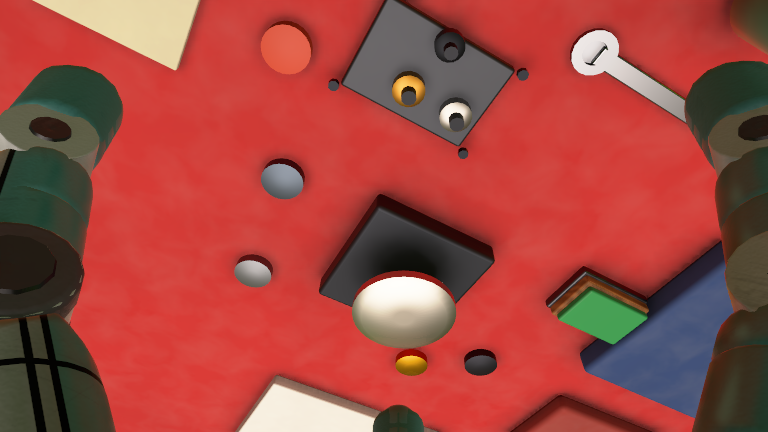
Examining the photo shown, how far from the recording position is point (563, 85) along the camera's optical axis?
0.476 m

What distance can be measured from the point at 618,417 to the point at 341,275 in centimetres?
50.8

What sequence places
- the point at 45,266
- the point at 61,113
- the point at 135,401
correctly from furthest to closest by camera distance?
the point at 135,401 → the point at 61,113 → the point at 45,266

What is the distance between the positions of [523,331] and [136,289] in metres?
0.499

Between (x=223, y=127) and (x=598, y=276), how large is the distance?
0.447 meters

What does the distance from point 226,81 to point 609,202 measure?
1.339ft

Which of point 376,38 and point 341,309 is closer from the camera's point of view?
point 376,38

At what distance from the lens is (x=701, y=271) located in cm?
57.6

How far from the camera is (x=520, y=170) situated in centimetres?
53.2

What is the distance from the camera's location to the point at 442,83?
18.34 inches

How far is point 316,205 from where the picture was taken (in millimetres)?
567

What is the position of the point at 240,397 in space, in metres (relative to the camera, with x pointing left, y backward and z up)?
(0.218, -0.789, -0.276)

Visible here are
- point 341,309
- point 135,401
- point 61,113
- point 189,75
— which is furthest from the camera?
point 135,401

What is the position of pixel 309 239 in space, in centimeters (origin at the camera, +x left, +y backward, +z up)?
(8.6, -59.6, -2.7)

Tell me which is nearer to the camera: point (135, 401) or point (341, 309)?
point (341, 309)

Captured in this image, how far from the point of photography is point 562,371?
72.5 cm

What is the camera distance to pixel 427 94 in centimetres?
47.3

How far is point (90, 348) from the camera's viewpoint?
28.74 inches

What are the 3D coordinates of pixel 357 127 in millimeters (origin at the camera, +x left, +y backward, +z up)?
(26, -509, 87)

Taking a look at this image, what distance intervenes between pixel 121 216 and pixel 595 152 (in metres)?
0.516

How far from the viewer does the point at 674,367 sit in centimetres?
65.7

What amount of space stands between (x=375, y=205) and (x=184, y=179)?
0.206m

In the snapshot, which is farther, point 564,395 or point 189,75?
point 564,395
